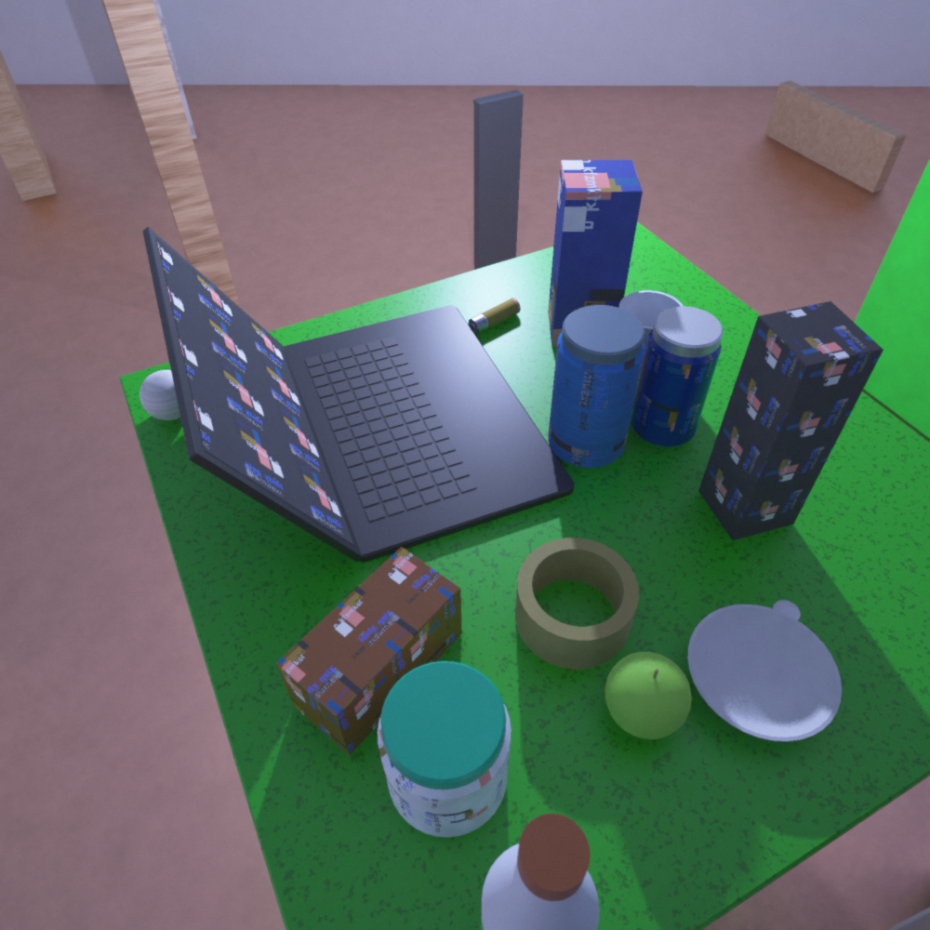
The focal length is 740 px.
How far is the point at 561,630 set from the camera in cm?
58.5

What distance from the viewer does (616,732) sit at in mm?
577

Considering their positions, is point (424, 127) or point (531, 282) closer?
point (531, 282)

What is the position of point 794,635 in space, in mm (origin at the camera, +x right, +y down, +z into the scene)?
(275, 142, 615)

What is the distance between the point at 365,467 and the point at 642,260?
0.528m

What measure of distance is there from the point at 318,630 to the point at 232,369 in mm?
271

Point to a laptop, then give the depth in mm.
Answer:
(351,419), 800 mm

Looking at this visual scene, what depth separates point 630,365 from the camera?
26.36 inches

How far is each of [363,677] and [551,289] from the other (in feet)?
1.828

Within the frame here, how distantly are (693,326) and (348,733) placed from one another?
47.5cm

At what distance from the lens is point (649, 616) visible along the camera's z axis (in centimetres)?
64.7

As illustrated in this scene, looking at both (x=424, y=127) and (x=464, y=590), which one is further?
(x=424, y=127)

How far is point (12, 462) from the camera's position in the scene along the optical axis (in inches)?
72.22

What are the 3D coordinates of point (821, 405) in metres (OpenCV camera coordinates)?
(0.282, -0.047, 0.584)

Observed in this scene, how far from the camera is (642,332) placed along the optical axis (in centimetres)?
67.3

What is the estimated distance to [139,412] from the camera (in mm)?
831

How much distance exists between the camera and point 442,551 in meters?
0.697
